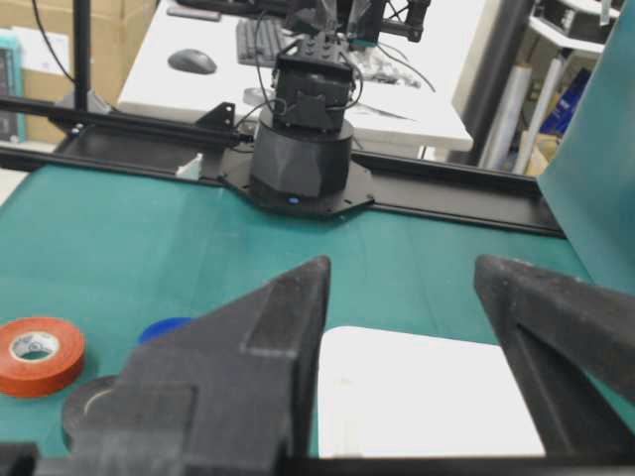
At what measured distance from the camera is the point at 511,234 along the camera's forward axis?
0.876m

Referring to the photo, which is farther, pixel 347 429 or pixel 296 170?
pixel 296 170

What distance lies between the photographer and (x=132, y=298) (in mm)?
614

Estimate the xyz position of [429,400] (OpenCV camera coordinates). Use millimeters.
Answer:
(99, 131, 553)

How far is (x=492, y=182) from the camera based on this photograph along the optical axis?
101.7 centimetres

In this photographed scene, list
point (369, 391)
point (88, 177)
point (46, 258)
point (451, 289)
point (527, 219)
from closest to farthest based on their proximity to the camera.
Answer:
point (369, 391) < point (46, 258) < point (451, 289) < point (88, 177) < point (527, 219)

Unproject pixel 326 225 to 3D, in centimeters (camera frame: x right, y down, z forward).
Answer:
(1.7, -2.7, 80.8)

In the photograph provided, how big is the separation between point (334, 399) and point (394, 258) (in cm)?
31.8

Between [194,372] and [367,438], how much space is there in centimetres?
44.7

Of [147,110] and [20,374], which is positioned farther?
[147,110]

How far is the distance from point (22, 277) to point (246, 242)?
240 mm

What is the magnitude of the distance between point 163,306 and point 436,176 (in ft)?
1.784

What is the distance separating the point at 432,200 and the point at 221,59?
3.046 feet

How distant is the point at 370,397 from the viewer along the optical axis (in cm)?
54.5

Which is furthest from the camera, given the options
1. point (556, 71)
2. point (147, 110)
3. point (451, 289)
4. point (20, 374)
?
point (556, 71)

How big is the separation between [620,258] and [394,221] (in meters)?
0.275

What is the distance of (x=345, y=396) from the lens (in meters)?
0.540

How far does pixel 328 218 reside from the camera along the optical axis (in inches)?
31.94

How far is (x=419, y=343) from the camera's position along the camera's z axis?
0.549 meters

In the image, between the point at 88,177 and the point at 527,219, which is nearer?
the point at 88,177

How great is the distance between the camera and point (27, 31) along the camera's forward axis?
7.802 feet

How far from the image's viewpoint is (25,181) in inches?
30.59

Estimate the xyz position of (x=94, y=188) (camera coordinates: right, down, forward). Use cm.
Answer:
(-26.9, -7.2, 79.2)
